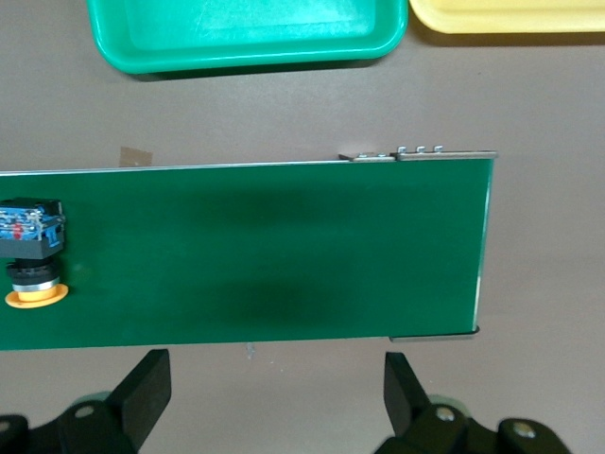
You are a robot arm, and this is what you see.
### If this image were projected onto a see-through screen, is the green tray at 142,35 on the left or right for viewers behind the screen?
Right.

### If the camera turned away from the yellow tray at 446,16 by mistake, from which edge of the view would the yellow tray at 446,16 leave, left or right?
Right.

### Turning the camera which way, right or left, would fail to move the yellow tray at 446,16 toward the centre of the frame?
Left.

